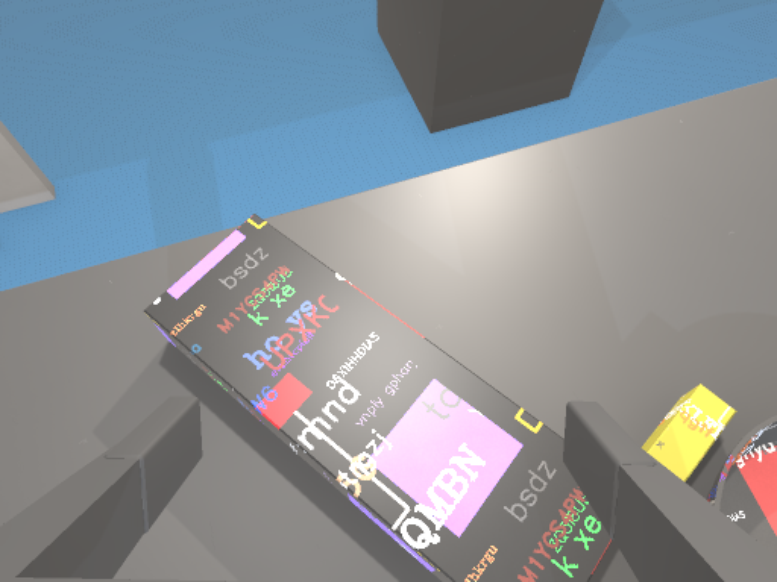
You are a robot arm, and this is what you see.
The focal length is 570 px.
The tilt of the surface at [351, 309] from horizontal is 0°.
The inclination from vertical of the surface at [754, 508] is 90°.
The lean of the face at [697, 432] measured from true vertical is 90°.
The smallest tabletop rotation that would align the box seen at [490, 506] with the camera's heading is 51°.
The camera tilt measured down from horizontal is 62°.
